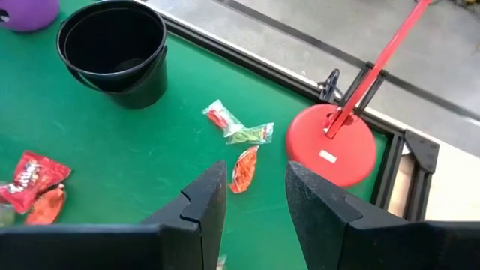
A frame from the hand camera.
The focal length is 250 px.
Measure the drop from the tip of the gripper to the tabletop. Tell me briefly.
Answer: To bring its tips level with the tabletop, the hand must descend 27.2cm.
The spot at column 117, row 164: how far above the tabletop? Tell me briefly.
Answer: Relative to the tabletop, the height of the spot at column 117, row 164 is 0.0cm.
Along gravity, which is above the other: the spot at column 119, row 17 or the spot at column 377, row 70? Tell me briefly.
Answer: The one that's higher is the spot at column 377, row 70.
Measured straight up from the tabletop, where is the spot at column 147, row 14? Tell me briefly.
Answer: The spot at column 147, row 14 is 10.4cm above the tabletop.
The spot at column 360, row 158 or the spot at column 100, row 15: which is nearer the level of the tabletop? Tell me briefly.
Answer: The one that's lower is the spot at column 360, row 158.
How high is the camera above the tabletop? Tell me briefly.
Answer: The lens's height over the tabletop is 37.8cm.
